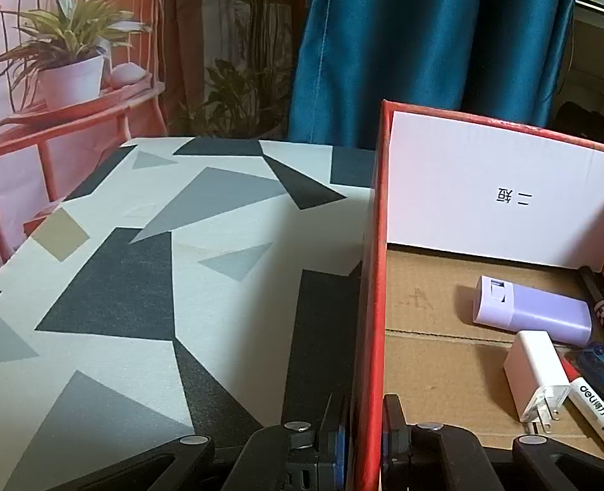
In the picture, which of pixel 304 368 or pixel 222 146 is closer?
pixel 304 368

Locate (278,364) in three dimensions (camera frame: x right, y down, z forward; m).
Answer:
(-0.016, 0.076, 0.297)

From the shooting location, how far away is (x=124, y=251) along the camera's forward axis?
39.5 centimetres

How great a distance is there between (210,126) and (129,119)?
0.24m

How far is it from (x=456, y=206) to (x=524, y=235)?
0.07 meters

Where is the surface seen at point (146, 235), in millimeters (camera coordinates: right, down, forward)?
(-143, -11, 418)

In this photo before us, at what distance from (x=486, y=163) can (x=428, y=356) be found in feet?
0.52

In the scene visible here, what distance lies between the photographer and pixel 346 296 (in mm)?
355

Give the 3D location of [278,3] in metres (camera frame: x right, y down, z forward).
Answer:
(-0.077, -0.639, 1.130)

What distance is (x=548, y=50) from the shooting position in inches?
21.35

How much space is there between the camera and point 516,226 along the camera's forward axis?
363 mm

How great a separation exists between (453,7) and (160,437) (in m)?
0.52

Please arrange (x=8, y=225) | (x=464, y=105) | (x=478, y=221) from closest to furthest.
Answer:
1. (x=478, y=221)
2. (x=464, y=105)
3. (x=8, y=225)

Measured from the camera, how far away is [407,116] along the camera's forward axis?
0.34 metres

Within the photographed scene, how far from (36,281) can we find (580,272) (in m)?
0.47

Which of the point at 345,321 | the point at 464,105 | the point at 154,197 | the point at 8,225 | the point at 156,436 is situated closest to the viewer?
the point at 156,436

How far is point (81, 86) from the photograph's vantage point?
2.764 ft

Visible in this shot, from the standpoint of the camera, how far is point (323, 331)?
12.68 inches

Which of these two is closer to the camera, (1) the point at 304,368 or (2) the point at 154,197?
(1) the point at 304,368

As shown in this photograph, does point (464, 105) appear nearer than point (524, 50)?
No

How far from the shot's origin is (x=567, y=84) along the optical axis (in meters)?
1.14

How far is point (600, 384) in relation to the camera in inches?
10.52

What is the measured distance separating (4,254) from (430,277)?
2.840 ft
